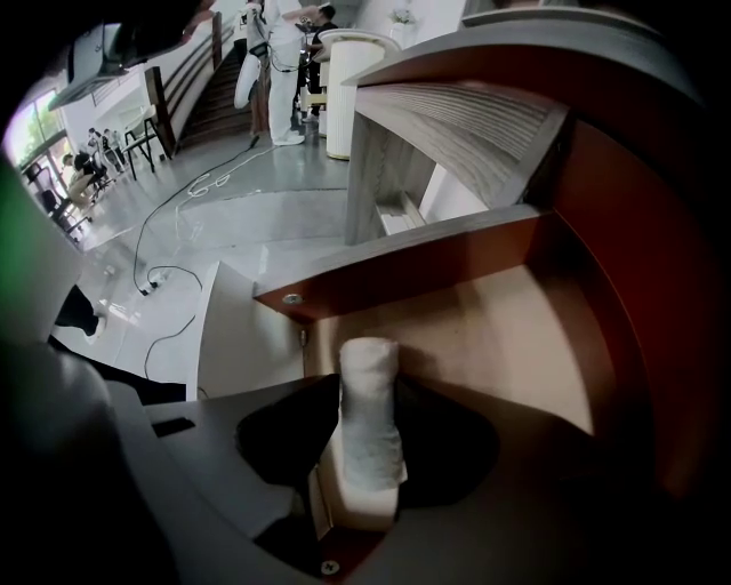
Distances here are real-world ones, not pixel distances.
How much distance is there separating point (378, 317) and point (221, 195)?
0.960 metres

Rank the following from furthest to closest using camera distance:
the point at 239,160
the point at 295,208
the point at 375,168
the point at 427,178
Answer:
the point at 239,160, the point at 295,208, the point at 427,178, the point at 375,168

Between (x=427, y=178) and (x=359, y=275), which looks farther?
(x=427, y=178)

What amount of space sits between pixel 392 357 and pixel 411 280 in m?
0.047

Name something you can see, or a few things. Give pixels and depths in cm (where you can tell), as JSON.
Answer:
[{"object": "small white rolled cloth", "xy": [369, 424], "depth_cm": 8.8}, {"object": "open desk drawer", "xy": [503, 331]}]

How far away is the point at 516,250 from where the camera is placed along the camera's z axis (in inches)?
3.58

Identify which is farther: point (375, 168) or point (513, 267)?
point (375, 168)

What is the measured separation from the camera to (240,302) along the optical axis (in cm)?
8.5

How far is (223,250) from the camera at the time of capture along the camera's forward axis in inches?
30.37

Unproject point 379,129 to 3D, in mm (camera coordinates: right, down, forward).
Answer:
(39, -544, 457)

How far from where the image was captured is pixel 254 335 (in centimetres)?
8.9

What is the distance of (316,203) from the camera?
736 mm

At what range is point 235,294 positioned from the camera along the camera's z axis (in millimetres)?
83

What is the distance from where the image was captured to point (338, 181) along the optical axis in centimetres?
75.9

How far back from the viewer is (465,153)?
0.097 m

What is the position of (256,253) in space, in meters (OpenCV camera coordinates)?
(-0.581, -0.194, 0.794)

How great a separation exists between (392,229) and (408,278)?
57.0 cm

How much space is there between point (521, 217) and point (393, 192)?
72.1 centimetres
